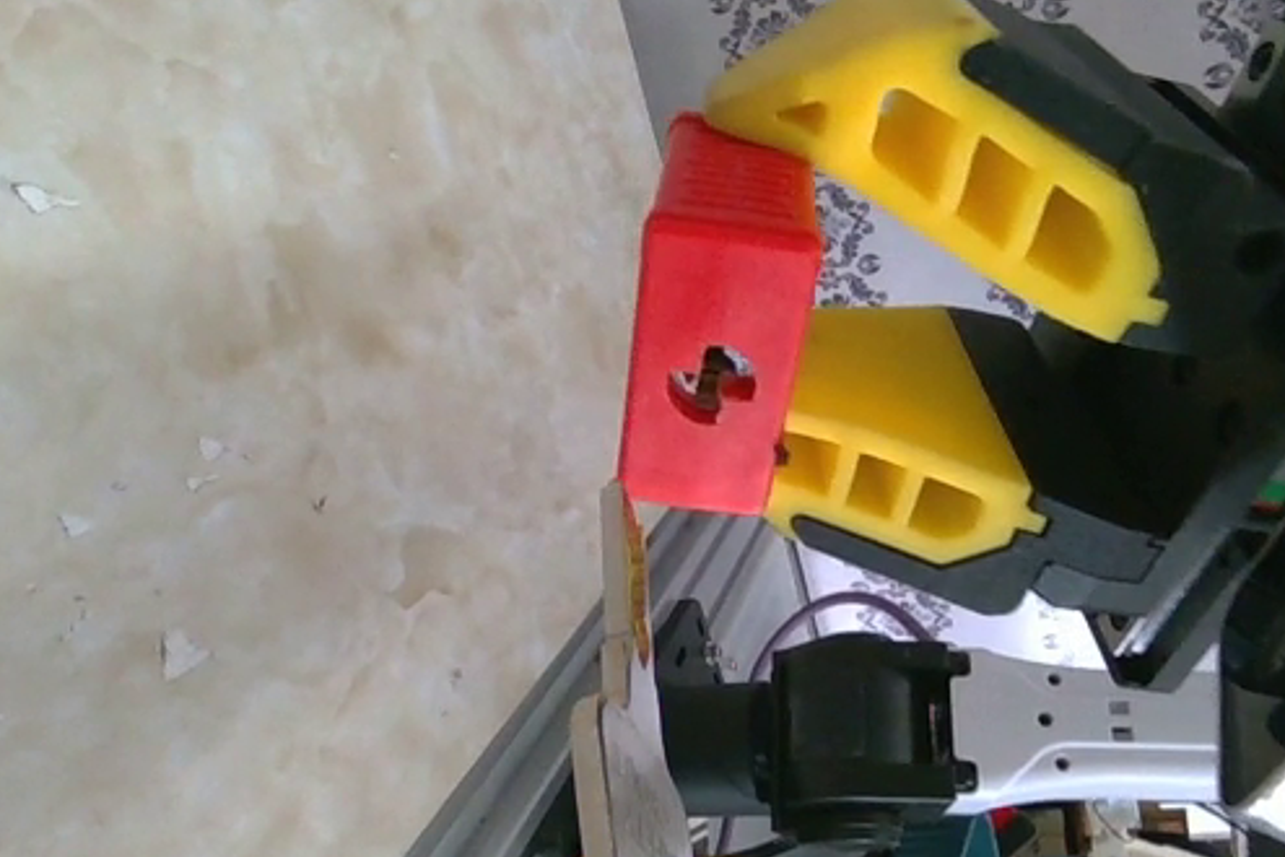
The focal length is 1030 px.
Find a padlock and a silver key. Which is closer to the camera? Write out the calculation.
Padlock: pixel (722, 341), depth ≈ 12.0 cm
Silver key: pixel (632, 707), depth ≈ 8.7 cm
Depths: 8.7 < 12.0
Closer: silver key
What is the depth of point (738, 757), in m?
0.453
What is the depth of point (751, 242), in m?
0.113
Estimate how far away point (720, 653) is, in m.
0.605
